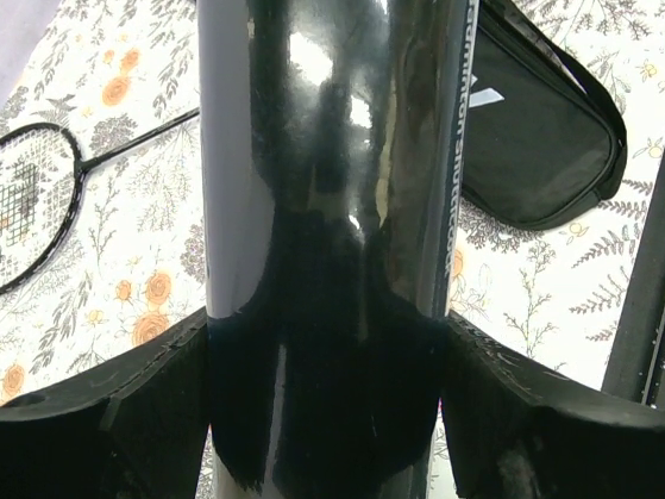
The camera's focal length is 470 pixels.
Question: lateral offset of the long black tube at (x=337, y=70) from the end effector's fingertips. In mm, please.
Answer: 3 millimeters right

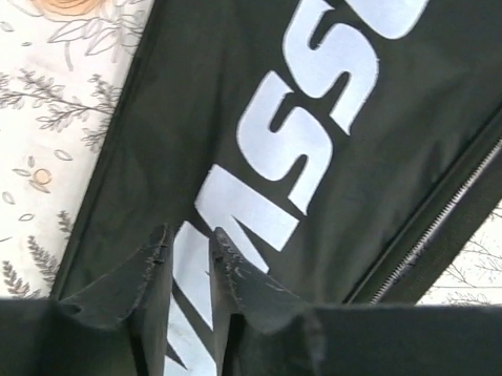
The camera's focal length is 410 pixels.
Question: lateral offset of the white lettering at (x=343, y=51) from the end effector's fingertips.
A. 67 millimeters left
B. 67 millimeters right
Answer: B

